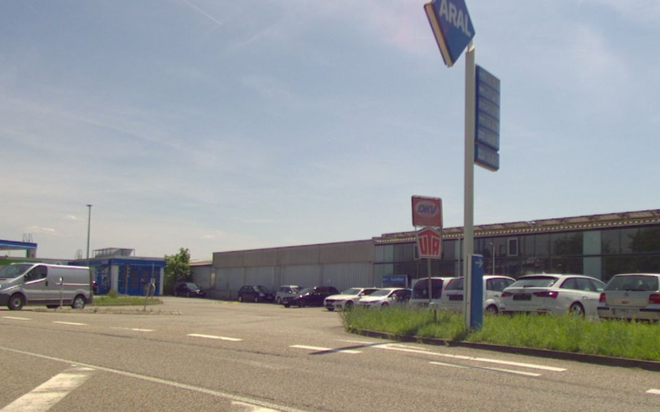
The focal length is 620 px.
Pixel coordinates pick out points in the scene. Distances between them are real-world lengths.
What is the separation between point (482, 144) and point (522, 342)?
20.9 feet

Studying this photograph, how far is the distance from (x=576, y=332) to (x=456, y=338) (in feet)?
6.97

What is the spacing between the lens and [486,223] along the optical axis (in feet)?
120

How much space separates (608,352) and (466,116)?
7231 millimetres

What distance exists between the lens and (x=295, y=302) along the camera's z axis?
137 ft

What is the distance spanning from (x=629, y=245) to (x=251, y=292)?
29.4 m

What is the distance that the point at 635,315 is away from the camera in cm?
1251

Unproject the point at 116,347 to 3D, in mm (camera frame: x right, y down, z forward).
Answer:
(-3696, 2380, 10566)

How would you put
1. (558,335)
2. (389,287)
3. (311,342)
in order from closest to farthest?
(558,335) < (311,342) < (389,287)

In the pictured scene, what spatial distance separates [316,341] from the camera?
36.4ft

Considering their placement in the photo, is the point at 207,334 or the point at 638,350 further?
the point at 207,334

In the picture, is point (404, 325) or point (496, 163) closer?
point (404, 325)

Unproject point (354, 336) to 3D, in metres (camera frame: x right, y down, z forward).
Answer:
(0.50, 2.53, 12.23)

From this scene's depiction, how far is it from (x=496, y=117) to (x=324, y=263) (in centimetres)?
3313

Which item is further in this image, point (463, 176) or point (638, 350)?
point (463, 176)

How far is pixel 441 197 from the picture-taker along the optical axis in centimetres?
1681

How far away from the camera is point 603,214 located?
31.6 meters

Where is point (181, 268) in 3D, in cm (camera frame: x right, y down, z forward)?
(-1581, 646, 6592)

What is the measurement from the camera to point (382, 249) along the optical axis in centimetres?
4273

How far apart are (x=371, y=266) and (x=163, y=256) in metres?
34.3

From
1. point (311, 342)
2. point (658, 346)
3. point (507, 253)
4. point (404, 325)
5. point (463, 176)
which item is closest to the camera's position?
point (658, 346)

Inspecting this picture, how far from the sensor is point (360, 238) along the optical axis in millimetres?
44484

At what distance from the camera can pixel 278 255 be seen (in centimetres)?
5289
